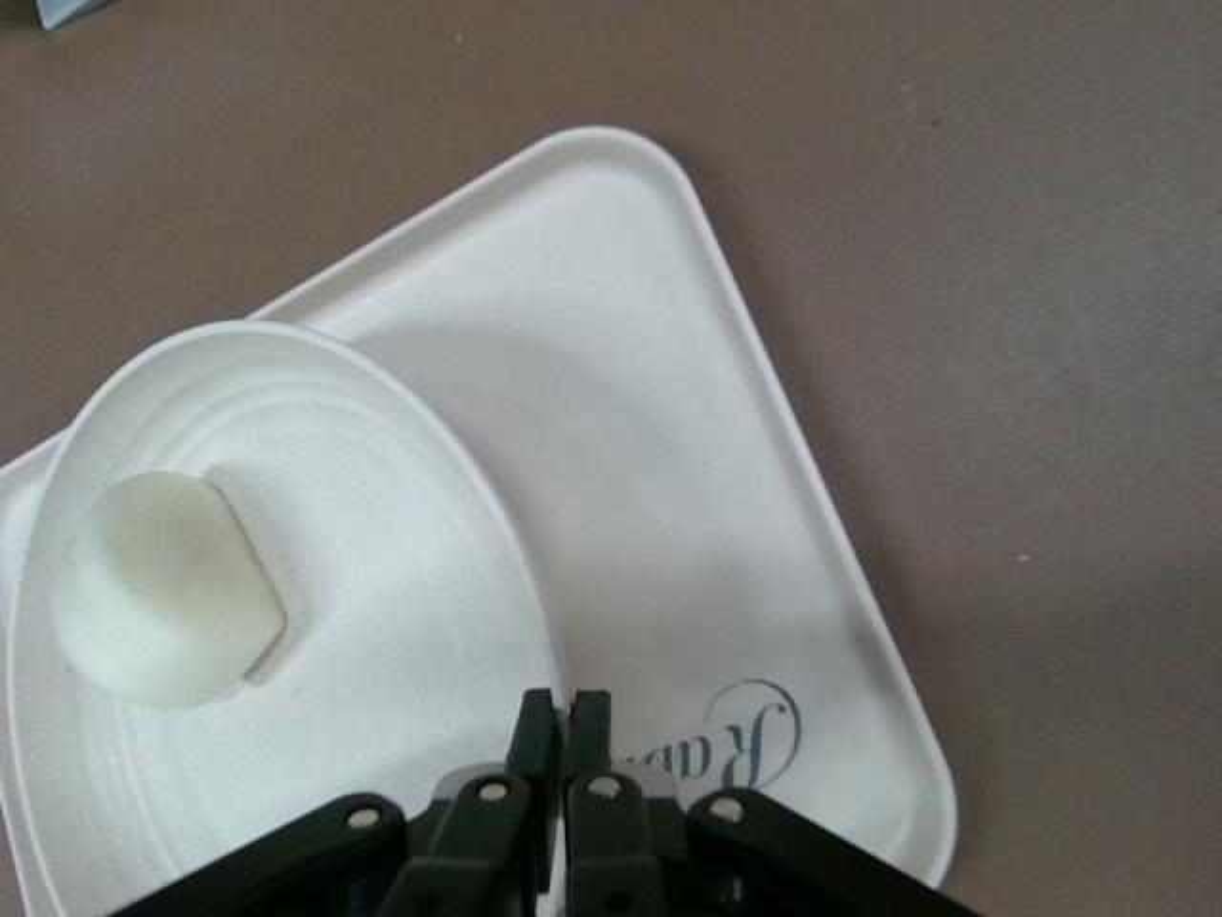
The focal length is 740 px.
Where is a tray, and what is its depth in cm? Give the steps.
Position in the image: (558, 306)
Edges: (438, 205), (953, 830)
Span in pixels = sqrt((953 - 438)**2 + (830 - 205)**2) = 810 px
True span ~ 20.8 cm
Depth = focal length * true span / span in pixels = 740 * 20.8 / 810 = 19.0 cm
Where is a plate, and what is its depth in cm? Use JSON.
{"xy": [409, 650], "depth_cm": 20.7}
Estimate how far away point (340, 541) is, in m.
0.212
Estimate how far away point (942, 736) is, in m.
0.179
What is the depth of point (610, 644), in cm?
20.4
